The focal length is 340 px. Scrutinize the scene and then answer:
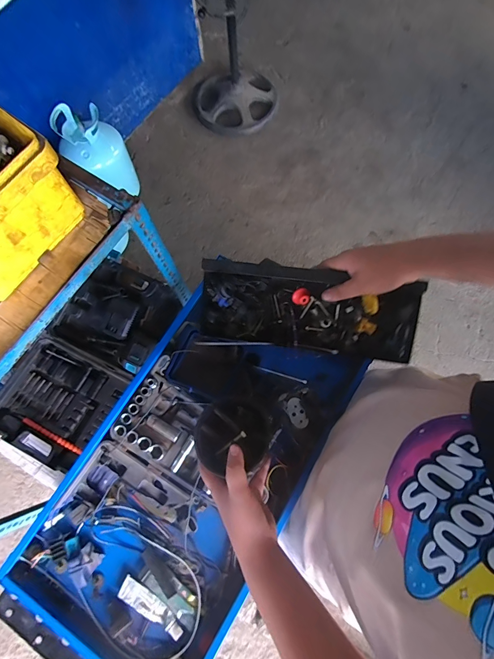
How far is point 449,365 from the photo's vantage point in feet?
4.210

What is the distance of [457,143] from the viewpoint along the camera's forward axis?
5.681 feet

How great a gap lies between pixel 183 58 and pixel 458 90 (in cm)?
130.2

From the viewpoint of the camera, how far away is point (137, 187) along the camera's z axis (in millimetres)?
1411

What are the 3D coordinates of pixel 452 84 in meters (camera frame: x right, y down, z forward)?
(0.968, -1.154, 1.595)

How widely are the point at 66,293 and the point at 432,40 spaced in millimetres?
1974

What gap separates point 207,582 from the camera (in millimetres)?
540

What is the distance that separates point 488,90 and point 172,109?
149.1 centimetres

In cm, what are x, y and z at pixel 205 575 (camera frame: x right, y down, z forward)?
(-6.6, 39.4, 54.3)

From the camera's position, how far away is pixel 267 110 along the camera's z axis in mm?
1572

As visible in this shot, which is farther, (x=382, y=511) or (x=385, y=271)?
(x=385, y=271)

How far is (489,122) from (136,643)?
7.634 ft

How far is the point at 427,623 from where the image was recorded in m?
0.183

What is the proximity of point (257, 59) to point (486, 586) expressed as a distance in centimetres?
201.0

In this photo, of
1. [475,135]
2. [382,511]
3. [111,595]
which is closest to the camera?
[382,511]

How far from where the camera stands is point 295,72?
162.2 centimetres

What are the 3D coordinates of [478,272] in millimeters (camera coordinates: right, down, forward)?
(260, -64, 381)

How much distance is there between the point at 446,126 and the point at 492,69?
0.258m

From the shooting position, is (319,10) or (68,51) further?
(319,10)

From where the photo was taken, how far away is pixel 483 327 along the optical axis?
1.357m

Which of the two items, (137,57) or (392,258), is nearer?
(392,258)

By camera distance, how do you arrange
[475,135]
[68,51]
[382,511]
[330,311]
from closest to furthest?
1. [382,511]
2. [330,311]
3. [68,51]
4. [475,135]

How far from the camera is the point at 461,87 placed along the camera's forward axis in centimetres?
159.8
